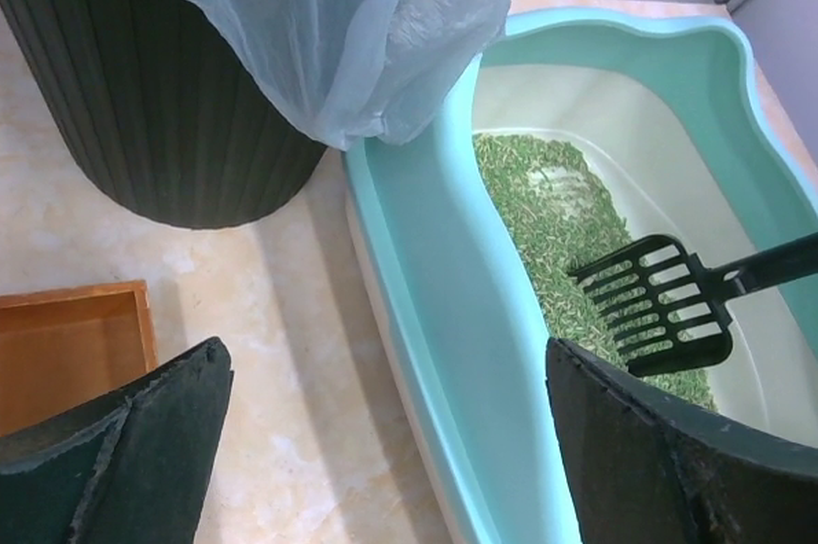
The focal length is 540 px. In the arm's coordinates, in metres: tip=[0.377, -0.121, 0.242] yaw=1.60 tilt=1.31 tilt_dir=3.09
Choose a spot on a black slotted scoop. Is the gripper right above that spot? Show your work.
Black slotted scoop: pixel (660, 300)
Where the gripper would land: (285, 452)
Offset right in the image: about 0.261 m
Offset up in the image: about 0.113 m
Image right, in the arm's axes = (cos(yaw), sin(yaw)) = (cos(1.60), sin(1.60)) = (-0.029, 1.000)
Image up, in the arm's axes = (-sin(yaw), cos(yaw)) = (-1.000, -0.029)
Move = offset right * image right + offset up * image up = 0.261 * (-0.029, 1.000) + 0.113 * (-1.000, -0.029) = (-0.121, 0.258) m
Target = tip + move = (0.377, -0.121) + (-0.121, 0.258) = (0.256, 0.137) m
Distance to move = sqrt((-0.121)^2 + 0.258^2) = 0.285 m
Lined up (within 0.02 m)? 0.285 >= 0.02, so no
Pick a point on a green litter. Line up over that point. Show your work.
Green litter: pixel (553, 204)
Where the gripper would land: (285, 452)
Offset right in the image: about 0.223 m
Offset up in the image: about 0.228 m
Image right, in the arm's axes = (cos(yaw), sin(yaw)) = (cos(1.60), sin(1.60)) = (-0.029, 1.000)
Image up, in the arm's axes = (-sin(yaw), cos(yaw)) = (-1.000, -0.029)
Move = offset right * image right + offset up * image up = 0.223 * (-0.029, 1.000) + 0.228 * (-1.000, -0.029) = (-0.234, 0.216) m
Target = tip + move = (0.377, -0.121) + (-0.234, 0.216) = (0.143, 0.095) m
Distance to move = sqrt((-0.234)^2 + 0.216^2) = 0.318 m
Lined up to begin with (within 0.02 m)? 0.318 >= 0.02, so no
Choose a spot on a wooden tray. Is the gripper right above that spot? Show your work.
Wooden tray: pixel (62, 348)
Where the gripper would land: (285, 452)
Offset right in the image: about -0.139 m
Offset up in the image: about 0.051 m
Image right, in the arm's axes = (cos(yaw), sin(yaw)) = (cos(1.60), sin(1.60)) = (-0.029, 1.000)
Image up, in the arm's axes = (-sin(yaw), cos(yaw)) = (-1.000, -0.029)
Move = offset right * image right + offset up * image up = -0.139 * (-0.029, 1.000) + 0.051 * (-1.000, -0.029) = (-0.047, -0.140) m
Target = tip + move = (0.377, -0.121) + (-0.047, -0.140) = (0.330, -0.261) m
Distance to move = sqrt((-0.047)^2 + (-0.140)^2) = 0.148 m
Lined up (within 0.02 m)? 0.148 >= 0.02, so no
